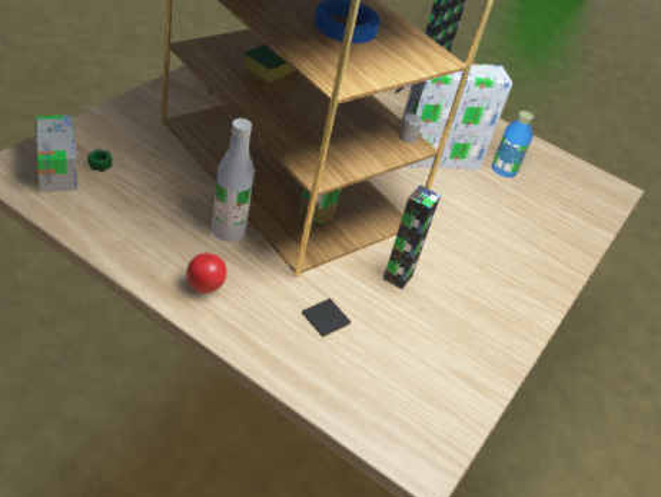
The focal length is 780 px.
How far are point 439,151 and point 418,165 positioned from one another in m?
0.270

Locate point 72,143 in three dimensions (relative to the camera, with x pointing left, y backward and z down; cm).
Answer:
(45.4, -137.2, -18.4)

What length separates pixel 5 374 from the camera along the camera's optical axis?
1.852 metres

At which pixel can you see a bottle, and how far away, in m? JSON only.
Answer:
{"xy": [233, 186], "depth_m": 1.285}

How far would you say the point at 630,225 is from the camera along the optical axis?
8.899 ft

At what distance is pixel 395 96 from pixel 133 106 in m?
0.603

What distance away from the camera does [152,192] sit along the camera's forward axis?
142.7cm

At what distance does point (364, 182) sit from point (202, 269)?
444 mm

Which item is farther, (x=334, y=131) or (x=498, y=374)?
(x=334, y=131)

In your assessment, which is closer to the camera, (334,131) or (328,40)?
(328,40)

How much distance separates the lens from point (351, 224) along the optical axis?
57.12 inches

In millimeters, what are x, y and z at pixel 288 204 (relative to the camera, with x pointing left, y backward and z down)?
(79, -1460, -84)

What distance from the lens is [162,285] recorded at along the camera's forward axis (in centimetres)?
127.0

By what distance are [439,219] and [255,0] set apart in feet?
1.791

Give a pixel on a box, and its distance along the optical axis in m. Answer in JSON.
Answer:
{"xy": [468, 118], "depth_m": 1.558}

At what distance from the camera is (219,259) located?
1.257m

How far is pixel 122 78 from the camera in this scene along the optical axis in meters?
2.813

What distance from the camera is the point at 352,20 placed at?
3.307ft
